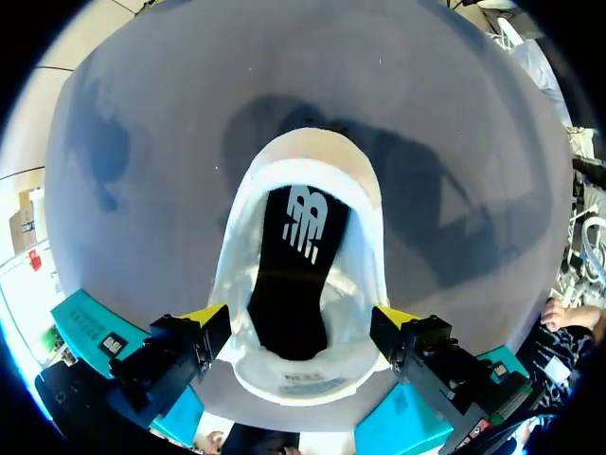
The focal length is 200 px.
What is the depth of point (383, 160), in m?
0.168
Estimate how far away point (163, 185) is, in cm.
18.3
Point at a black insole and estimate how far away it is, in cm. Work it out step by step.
Location: (306, 220)
Endpoints: (259, 266), (326, 277)
Size in pixels = sqrt((326 - 259)**2 + (277 - 266)**2) = 68 px
Real size ~ 5.3 cm
Distance = focal length * real size / size in pixels = 200 * 5.3 / 68 = 15.6 cm
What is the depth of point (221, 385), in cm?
27.5
